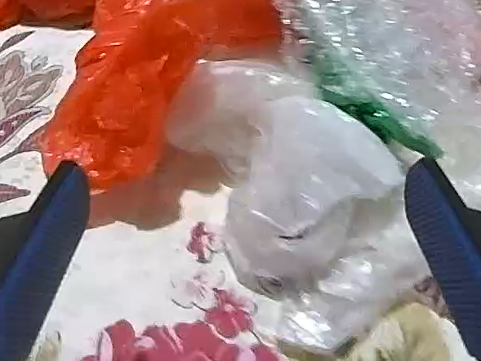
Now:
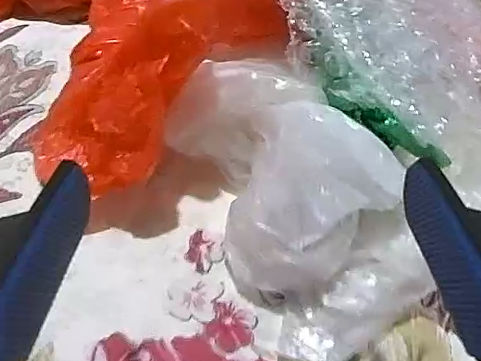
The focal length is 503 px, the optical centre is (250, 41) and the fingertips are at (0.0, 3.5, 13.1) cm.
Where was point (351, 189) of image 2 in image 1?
[345, 179]
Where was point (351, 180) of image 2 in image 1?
[346, 171]
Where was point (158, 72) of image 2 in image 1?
[157, 71]
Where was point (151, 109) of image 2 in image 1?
[152, 106]
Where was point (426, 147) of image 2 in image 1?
[418, 138]
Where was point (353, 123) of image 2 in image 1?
[346, 117]
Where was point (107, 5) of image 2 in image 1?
[110, 10]
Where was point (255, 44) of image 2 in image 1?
[252, 45]
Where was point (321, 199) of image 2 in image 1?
[312, 186]
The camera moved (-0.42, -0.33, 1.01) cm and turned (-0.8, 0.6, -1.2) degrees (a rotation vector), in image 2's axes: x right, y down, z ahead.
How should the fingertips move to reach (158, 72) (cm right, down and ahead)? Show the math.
In image 1: (157, 71)
Lens distortion: too large to triangulate
Depth by eye ~ 18.6 cm
Right of the camera = (x - centre x) * depth / focal length = (158 - 250) * 18.6 / 503 = -3.4 cm
Down from the camera = (y - centre y) * depth / focal length = (72 - 41) * 18.6 / 503 = 1.1 cm
Offset = (right, down, depth) - fingertips = (-3.4, 1.1, 18.6) - (0.0, 3.5, 13.1) = (-3.4, -2.4, 5.5) cm
Between the fingers? no
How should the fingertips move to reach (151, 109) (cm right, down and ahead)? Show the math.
In image 1: (152, 106)
Lens distortion: small
Corrected for the turn = (152, 106) rotated by (0.8, -0.6, 1.2) degrees = (145, 97)
Shift in y = 97 - 109 = -12 px
Pixels from centre = 97 - 41 = 56 px
Depth = (focal length * move down - pixels from centre * move ahead) / shift = (503 * (-0.33) - 56 * 1.01) / (-12) = (-165.99 - 56.56) / (-12) = -222.55 / (-12) = 18.5 cm
Right of the camera = (x - centre x) * depth / focal length = (151 - 250) * 18.5 / 503 = -3.6 cm
Down from the camera = (y - centre y) * depth / focal length = (109 - 41) * 18.5 / 503 = 2.5 cm
Offset = (right, down, depth) - fingertips = (-3.6, 2.5, 18.5) - (0.0, 3.5, 13.1) = (-3.6, -1.0, 5.4) cm
Between the fingers? no
